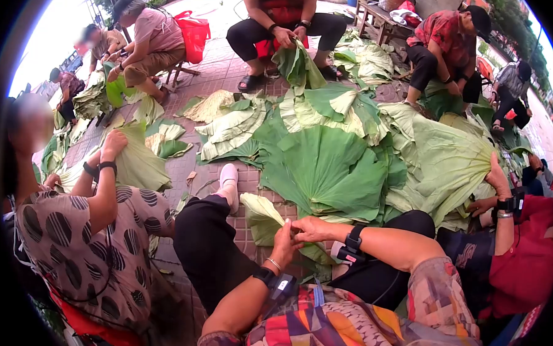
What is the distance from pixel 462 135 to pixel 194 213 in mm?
698

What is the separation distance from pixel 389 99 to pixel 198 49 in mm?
1361

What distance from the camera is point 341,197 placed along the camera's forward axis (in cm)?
67.8

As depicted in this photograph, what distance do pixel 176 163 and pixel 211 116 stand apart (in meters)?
0.337

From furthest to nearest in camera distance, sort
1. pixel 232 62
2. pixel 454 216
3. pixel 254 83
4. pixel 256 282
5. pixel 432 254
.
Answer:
pixel 232 62, pixel 254 83, pixel 454 216, pixel 256 282, pixel 432 254

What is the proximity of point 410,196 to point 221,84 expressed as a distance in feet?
4.234

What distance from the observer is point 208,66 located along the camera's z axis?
128.1 centimetres

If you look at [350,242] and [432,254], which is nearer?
[432,254]

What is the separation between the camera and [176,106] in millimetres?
1101

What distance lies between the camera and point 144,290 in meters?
0.371

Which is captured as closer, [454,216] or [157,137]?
[454,216]

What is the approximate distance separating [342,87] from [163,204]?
0.949 metres

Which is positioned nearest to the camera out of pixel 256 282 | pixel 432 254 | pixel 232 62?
pixel 432 254

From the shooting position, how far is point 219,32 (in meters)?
1.585

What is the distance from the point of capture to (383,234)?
319 mm

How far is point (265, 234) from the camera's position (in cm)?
68.7

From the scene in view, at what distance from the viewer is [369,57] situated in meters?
1.224

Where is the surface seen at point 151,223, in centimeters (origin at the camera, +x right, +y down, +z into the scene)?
(-38.6, 15.5, 47.6)

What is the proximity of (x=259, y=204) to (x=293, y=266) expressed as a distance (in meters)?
0.284

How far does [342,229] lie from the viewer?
0.393 meters

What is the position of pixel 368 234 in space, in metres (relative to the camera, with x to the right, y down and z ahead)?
(0.188, 0.129, 0.343)

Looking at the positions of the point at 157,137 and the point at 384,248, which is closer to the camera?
the point at 384,248

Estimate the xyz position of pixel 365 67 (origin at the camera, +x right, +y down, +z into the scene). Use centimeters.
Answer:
(62.7, -75.6, 109.9)
